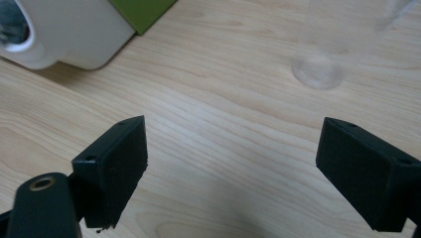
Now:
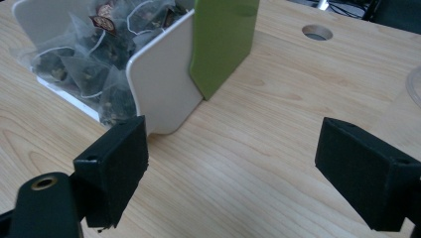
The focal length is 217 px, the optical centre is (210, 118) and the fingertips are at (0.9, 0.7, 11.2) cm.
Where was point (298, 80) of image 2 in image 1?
[239, 9]
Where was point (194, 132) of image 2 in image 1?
[125, 65]
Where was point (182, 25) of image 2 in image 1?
out of view
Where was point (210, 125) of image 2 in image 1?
[143, 57]
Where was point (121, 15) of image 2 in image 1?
out of view
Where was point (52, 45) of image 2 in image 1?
out of view
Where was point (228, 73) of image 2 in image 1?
[165, 9]
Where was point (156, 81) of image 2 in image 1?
out of view
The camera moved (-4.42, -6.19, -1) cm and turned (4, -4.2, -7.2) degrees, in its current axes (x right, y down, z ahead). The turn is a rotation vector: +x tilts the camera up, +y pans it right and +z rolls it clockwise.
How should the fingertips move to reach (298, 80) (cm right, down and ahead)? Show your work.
Same point in image 1: (239, 9)
Lens distortion: small
Without the rotation = (239, 9) rotated by (-4, 4.2, 7.2) degrees = (267, 31)
Parallax in y = 31 - 80 = -49 px
Pixels from centre = 31 - 118 = -87 px
Depth = (focal length × move down - pixels from centre × move ahead) / parallax = (217 × (-6.19) - (-87) × (-1)) / (-49) = (-1343.23 - 87) / (-49) = -1430.23 / (-49) = 29.2 cm
Right of the camera ≈ 12.0 cm
Down from the camera ≈ -5.2 cm
Offset = (right, down, depth) - fingertips = (12.0, -5.2, 29.2) - (0.9, 0.7, 11.2) = (11.1, -5.9, 18.0) cm
Between the fingers? no
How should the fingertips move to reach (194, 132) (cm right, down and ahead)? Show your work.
Same point in image 1: (125, 65)
Lens distortion: small
Without the rotation = (125, 65) rotated by (-4, 4.2, 7.2) degrees = (150, 73)
Parallax in y = 73 - 132 = -59 px
Pixels from centre = 73 - 118 = -45 px
Depth = (focal length × move down - pixels from centre × move ahead) / parallax = (217 × (-6.19) - (-45) × (-1)) / (-59) = (-1343.23 - 45) / (-59) = -1388.23 / (-59) = 23.5 cm
Right of the camera = (x - centre x) × depth / focal length = (194 - 210) × 23.5 / 217 = -1.7 cm
Down from the camera = (y - centre y) × depth / focal length = (132 - 118) × 23.5 / 217 = 1.5 cm
Offset = (right, down, depth) - fingertips = (-1.7, 1.5, 23.5) - (0.9, 0.7, 11.2) = (-2.6, 0.8, 12.3) cm
Between the fingers? no
